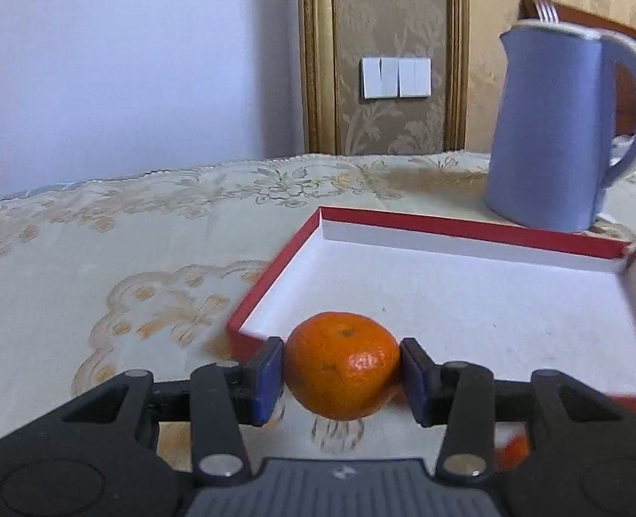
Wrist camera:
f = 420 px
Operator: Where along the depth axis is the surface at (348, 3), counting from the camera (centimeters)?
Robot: roughly 75.8 centimetres
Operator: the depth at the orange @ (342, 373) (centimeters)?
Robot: roughly 12.3 centimetres
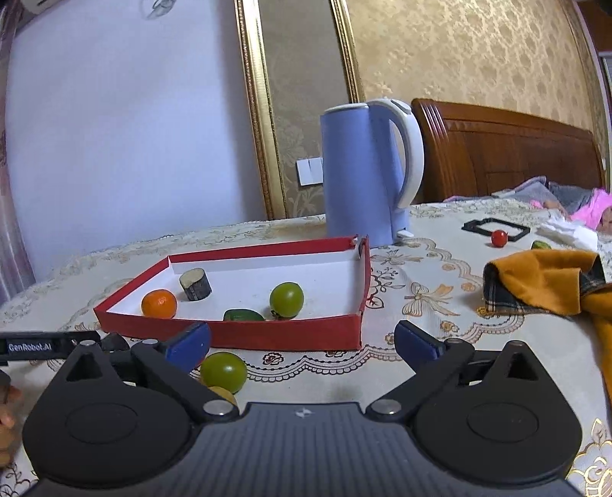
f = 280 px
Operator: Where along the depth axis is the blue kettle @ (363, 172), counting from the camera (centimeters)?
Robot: roughly 41.7 centimetres
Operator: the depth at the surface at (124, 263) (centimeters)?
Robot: roughly 57.8 centimetres
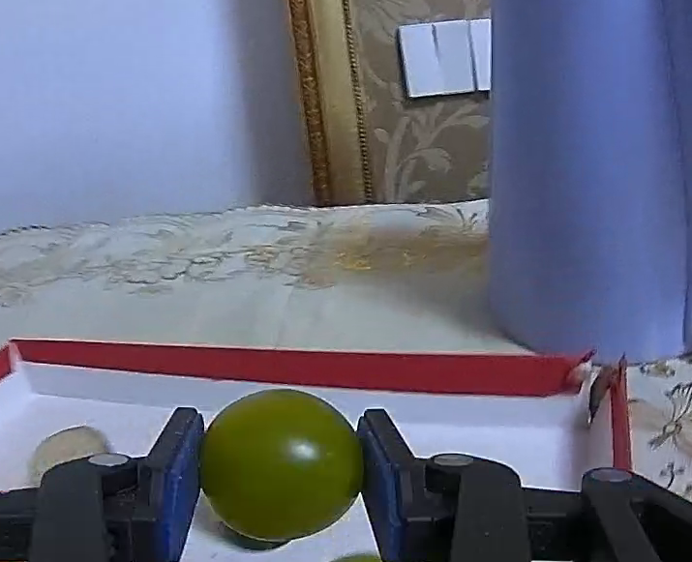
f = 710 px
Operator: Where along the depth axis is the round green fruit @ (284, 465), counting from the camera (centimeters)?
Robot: roughly 12.5 centimetres
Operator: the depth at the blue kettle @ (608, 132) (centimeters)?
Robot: roughly 32.7 centimetres
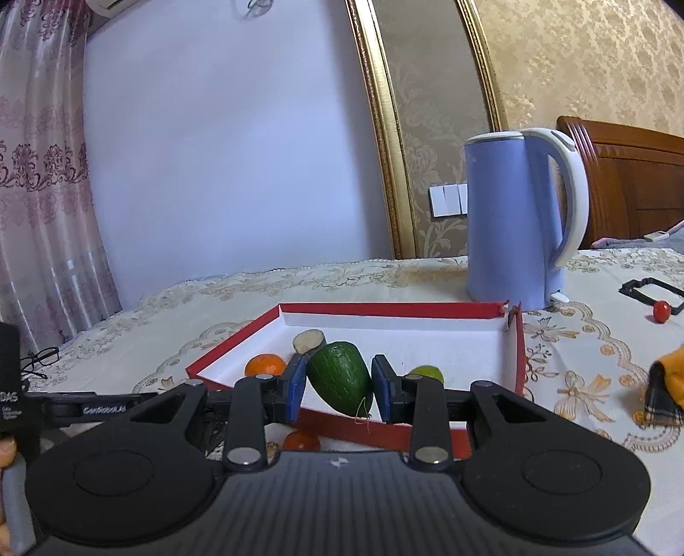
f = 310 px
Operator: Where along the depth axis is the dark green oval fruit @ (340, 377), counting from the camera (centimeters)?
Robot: roughly 12.5 centimetres
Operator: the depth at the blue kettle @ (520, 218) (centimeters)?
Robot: roughly 34.2 centimetres
